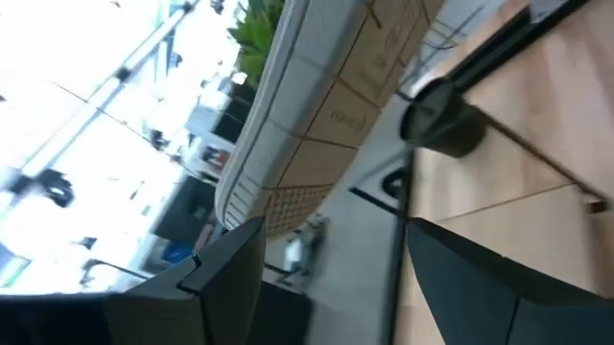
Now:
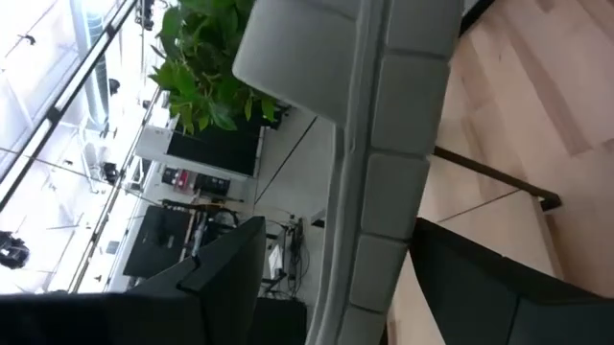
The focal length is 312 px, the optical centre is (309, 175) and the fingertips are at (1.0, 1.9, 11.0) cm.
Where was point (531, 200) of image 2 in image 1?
[579, 197]
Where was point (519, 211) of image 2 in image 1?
[563, 206]
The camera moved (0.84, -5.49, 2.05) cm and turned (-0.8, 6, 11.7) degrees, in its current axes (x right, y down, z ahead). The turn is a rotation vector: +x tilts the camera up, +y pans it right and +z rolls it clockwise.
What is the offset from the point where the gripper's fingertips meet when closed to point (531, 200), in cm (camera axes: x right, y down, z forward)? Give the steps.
Match in image 1: (579, 197)
Lens distortion: small
Without the rotation = (579, 197) rotated by (0.8, -6, -11.7) degrees = (525, 143)
Shift in y = 143 - 200 = -57 px
Pixels from centre = 143 - 175 = -32 px
Depth = (focal length * move down - pixels from centre * move ahead) / shift = (312 * (-5.49) - (-32) * 2.05) / (-57) = (-1712.88 - (-65.6)) / (-57) = -1647.28 / (-57) = 28.9 cm
Right of the camera: about 20.8 cm
Down from the camera: about 2.4 cm
Offset = (right, down, depth) - fingertips = (20.8, 2.4, 28.9) - (1.0, 1.9, 11.0) = (19.8, 0.5, 17.9) cm
If I closed now, would that point be between the fingertips? no
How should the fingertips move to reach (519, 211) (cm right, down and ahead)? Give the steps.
Match in image 1: (563, 206)
Lens distortion: small
Without the rotation = (563, 206) rotated by (0.8, -6, -11.7) degrees = (513, 154)
Shift in y = 154 - 211 = -57 px
Pixels from centre = 154 - 175 = -21 px
Depth = (focal length * move down - pixels from centre * move ahead) / shift = (312 * (-5.49) - (-21) * 2.05) / (-57) = (-1712.88 - (-43.05)) / (-57) = -1669.83 / (-57) = 29.3 cm
Right of the camera: about 19.9 cm
Down from the camera: about 3.4 cm
Offset = (right, down, depth) - fingertips = (19.9, 3.4, 29.3) - (1.0, 1.9, 11.0) = (18.9, 1.5, 18.3) cm
If I closed now, would that point be between the fingertips? no
